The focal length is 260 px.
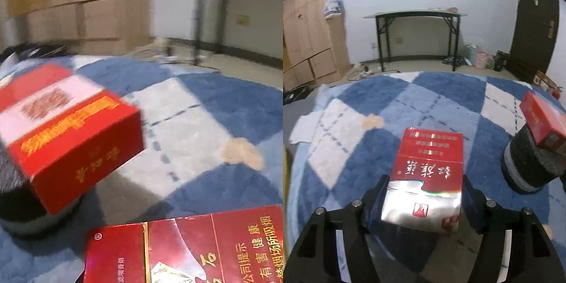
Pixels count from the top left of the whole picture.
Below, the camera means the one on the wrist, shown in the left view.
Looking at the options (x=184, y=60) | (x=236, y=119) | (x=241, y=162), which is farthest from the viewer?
(x=184, y=60)

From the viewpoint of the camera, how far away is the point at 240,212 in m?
0.099

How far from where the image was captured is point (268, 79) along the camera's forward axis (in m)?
1.469

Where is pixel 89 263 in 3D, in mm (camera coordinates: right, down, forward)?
(-23, 49, 97)

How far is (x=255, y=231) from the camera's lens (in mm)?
90

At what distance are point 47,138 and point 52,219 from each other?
0.190ft

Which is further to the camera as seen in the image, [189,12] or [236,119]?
[189,12]

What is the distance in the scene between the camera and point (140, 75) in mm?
280

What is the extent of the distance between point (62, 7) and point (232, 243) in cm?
226.8

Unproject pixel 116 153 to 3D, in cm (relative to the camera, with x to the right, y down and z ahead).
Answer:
(-1.0, 0.5, 10.8)

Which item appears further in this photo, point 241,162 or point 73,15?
point 73,15

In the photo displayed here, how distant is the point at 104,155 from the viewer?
0.104 m

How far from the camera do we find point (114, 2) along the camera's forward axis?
1.667 meters

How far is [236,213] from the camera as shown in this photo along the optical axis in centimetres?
9.9

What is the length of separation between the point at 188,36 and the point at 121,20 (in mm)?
573

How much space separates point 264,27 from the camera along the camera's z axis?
1.597 meters

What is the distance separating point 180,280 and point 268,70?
180.4 centimetres
